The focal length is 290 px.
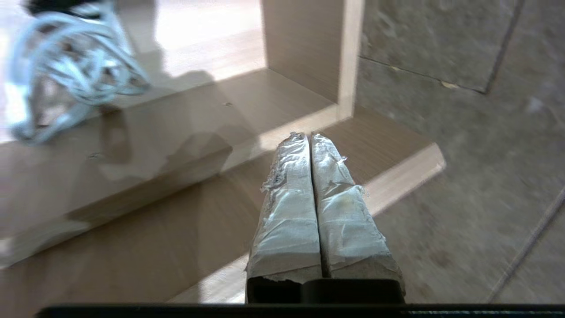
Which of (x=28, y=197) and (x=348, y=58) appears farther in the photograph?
(x=348, y=58)

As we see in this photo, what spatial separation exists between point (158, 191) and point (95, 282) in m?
0.06

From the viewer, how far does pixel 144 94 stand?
9.93 inches

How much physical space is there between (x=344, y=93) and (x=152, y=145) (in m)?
0.15

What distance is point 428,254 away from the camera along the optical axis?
37.1 cm

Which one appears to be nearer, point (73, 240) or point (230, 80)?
point (73, 240)

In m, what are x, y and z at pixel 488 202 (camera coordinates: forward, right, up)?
(0.274, 0.199, -0.041)

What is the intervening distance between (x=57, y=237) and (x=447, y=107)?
1.058 feet

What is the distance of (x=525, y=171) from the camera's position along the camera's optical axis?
237 mm

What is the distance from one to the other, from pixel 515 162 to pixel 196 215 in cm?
26.3

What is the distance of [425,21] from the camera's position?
10.25 inches

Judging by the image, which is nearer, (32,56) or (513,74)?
(32,56)

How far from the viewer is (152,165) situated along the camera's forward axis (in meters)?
0.19

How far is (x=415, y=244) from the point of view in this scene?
1.261 feet

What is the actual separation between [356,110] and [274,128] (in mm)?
88

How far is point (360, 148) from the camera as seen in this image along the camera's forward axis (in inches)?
8.41

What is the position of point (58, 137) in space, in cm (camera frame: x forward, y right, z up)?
(21.7, -17.5, 1.7)

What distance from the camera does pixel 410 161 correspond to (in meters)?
0.20

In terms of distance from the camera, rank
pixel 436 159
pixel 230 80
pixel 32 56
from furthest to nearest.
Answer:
1. pixel 230 80
2. pixel 436 159
3. pixel 32 56

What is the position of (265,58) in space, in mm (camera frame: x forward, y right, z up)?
(303, -20, 108)

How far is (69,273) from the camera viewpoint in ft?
0.47

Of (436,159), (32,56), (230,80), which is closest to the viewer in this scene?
(32,56)

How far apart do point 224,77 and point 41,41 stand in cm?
15.6
